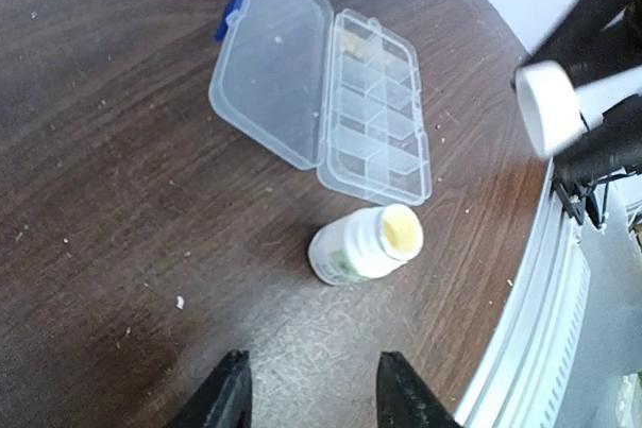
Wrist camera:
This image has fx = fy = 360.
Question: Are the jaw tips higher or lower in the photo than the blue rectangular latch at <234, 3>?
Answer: lower

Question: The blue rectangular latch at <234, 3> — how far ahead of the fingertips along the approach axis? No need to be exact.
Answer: 4in

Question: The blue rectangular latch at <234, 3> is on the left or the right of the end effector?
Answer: left

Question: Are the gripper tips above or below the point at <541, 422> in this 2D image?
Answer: above

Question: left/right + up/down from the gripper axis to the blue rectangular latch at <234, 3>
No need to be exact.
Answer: left 2in; up 4in

